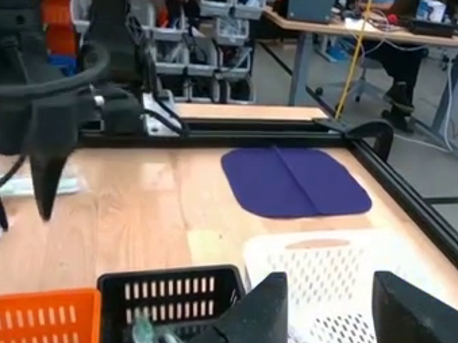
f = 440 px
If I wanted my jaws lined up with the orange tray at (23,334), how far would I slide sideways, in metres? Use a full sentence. The side-to-side move that centers the gripper on the orange tray at (23,334) is 0.196m left.
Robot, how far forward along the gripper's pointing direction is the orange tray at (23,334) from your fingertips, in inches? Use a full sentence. To be level with the orange tray at (23,334), the gripper must still advance 6.3in.
